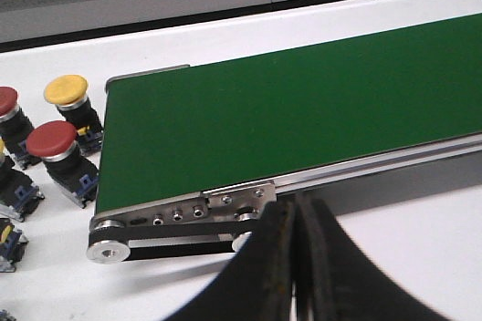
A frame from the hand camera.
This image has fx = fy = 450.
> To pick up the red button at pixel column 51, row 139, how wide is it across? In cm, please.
3.9 cm
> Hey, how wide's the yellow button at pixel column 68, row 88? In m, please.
0.036 m
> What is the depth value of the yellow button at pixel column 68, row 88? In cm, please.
40.7 cm
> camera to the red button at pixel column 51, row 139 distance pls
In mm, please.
364 mm
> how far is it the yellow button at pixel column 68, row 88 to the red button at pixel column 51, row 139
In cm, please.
6.2 cm
